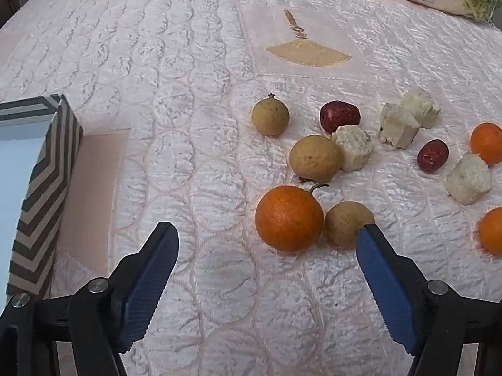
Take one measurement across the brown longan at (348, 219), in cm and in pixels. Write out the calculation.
Actual size ≈ 2.6 cm
Edges: (328, 243), (362, 204)
Apparent size = sqrt((362 - 328)^2 + (243 - 204)^2) = 52 px
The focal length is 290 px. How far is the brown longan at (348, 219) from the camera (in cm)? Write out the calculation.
Depth = focal length * actual size / apparent size = 290 * 2.6 / 52 = 14.5 cm
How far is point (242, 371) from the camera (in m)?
0.105
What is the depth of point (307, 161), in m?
0.156
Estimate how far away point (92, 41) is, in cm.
23.9
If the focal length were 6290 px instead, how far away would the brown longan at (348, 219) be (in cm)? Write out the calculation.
Depth = focal length * actual size / apparent size = 6290 * 2.6 / 52 = 314.5 cm
